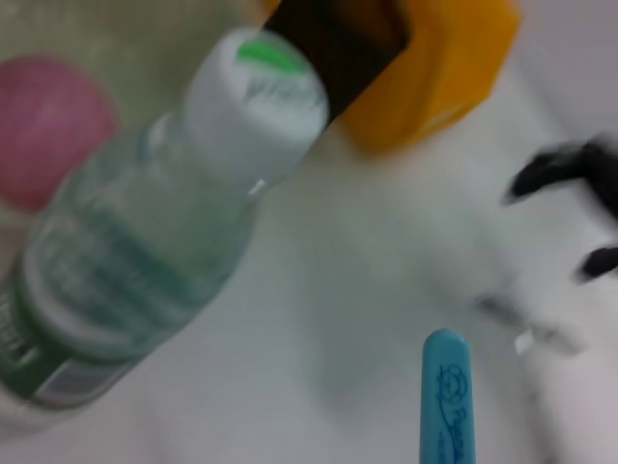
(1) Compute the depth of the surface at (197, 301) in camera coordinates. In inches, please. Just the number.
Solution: 7.3
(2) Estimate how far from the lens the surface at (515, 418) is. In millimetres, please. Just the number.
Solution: 424
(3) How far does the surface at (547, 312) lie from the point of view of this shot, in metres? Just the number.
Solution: 0.511
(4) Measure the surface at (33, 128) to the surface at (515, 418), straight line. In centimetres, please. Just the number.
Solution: 36.3
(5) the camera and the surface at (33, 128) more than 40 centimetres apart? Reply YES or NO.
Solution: NO.
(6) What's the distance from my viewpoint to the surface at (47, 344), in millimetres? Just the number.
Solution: 199
